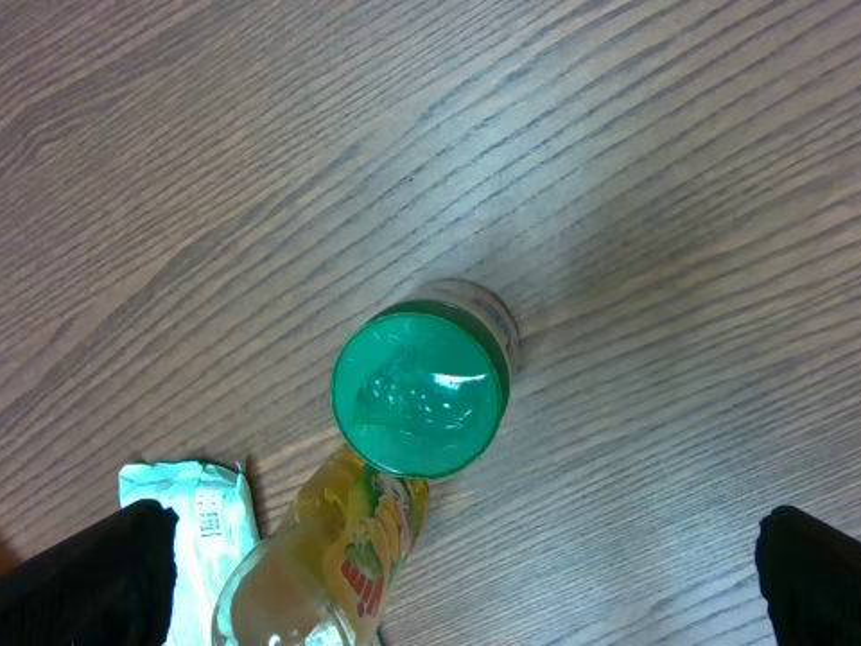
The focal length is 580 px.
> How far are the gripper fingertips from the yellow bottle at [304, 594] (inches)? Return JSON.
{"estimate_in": 5.8}
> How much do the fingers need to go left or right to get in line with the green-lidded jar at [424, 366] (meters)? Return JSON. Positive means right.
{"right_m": -0.021}
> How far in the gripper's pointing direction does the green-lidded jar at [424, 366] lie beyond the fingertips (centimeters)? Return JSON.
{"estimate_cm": 11.3}
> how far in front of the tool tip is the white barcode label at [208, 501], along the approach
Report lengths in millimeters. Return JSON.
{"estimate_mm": 167}
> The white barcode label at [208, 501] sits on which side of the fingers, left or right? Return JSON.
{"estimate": "left"}
